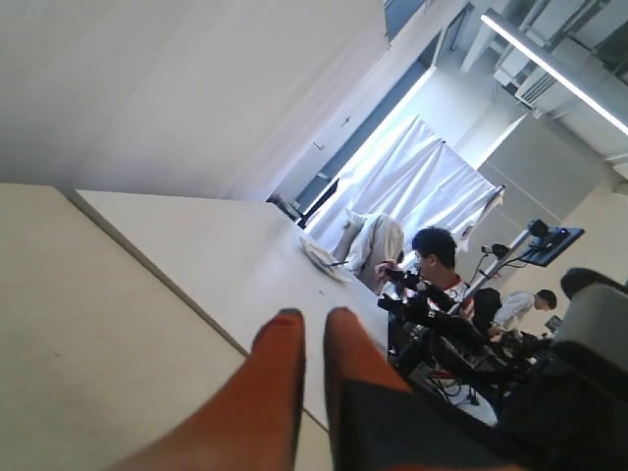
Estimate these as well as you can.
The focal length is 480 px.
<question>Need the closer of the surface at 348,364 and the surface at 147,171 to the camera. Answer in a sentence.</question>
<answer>Looking at the surface at 348,364 and the surface at 147,171, what sits nearer the lens is the surface at 348,364.</answer>
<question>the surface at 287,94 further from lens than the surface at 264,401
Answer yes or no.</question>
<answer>yes</answer>
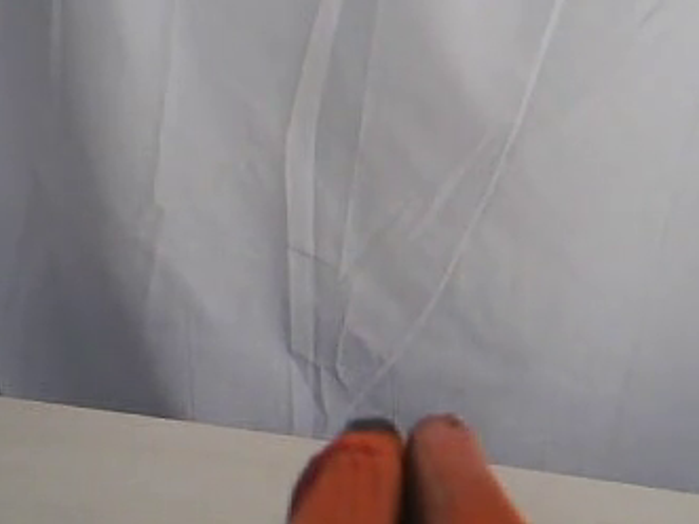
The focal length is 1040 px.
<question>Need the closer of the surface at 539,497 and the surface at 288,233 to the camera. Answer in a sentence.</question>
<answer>Looking at the surface at 539,497 and the surface at 288,233, what sits nearer the lens is the surface at 539,497.</answer>
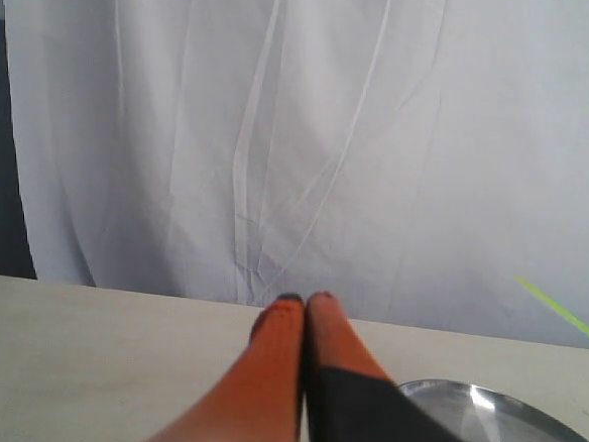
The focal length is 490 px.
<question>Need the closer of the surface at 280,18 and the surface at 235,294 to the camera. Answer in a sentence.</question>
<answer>Looking at the surface at 280,18 and the surface at 235,294, what sits nearer the lens is the surface at 280,18.</answer>
